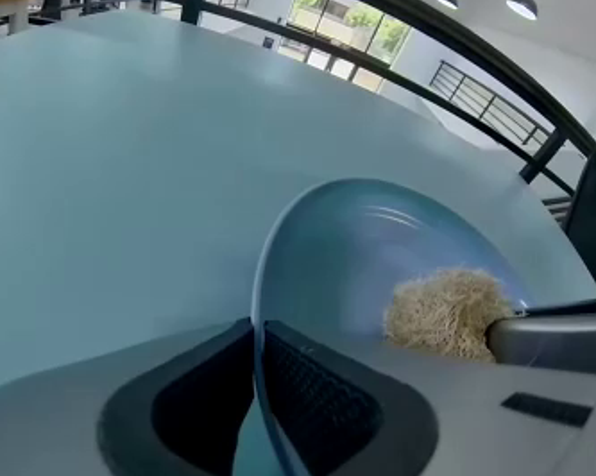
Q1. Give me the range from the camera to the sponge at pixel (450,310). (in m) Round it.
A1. Around 0.15 m.

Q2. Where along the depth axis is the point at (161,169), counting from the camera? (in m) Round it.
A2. Around 0.17 m.

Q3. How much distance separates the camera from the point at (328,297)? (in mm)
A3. Around 160 mm.

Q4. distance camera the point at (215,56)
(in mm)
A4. Around 364 mm.

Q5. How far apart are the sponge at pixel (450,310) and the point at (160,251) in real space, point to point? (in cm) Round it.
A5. Around 17 cm.

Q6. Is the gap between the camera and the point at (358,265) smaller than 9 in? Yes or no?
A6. Yes.

